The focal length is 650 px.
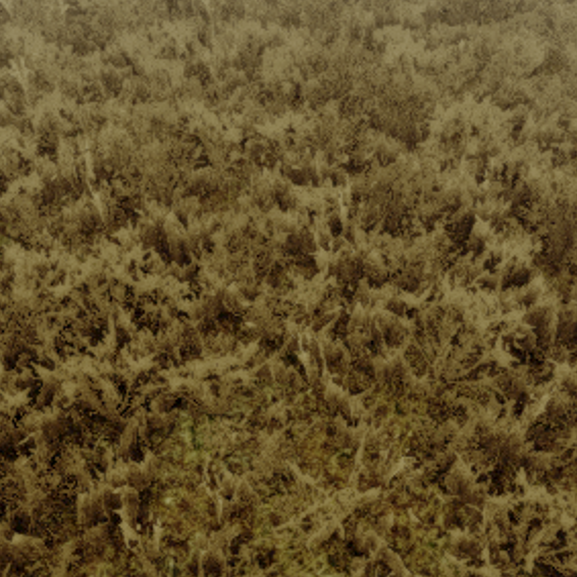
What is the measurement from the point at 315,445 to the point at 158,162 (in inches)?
95.7

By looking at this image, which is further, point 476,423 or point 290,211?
point 290,211

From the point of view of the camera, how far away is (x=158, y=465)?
3.86 meters

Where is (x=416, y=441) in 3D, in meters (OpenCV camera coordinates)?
(0.73, 0.87, 4.03)

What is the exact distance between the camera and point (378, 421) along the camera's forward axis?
4.11m

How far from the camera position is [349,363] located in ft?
14.4

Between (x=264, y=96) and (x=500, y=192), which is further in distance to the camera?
(x=264, y=96)

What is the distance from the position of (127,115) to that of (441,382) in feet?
10.4

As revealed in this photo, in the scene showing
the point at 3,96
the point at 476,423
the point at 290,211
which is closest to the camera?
the point at 476,423

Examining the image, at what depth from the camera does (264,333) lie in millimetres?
4440

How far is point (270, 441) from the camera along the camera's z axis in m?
3.54

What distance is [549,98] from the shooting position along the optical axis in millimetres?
6097

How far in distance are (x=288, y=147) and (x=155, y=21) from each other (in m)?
2.19

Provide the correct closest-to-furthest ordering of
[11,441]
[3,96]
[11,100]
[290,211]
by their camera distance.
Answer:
[11,441]
[290,211]
[11,100]
[3,96]

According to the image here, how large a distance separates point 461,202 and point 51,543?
360 centimetres

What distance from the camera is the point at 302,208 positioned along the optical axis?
505 cm

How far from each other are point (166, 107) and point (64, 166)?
96 cm

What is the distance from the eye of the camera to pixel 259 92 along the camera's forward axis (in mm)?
6455

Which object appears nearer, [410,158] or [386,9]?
[410,158]

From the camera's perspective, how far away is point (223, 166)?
5682 mm

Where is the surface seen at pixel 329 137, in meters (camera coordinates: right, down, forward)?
(0.33, -1.31, 5.51)

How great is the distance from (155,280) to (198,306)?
0.43 meters

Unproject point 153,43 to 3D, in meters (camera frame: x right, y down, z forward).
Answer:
(-1.45, -2.63, 6.64)
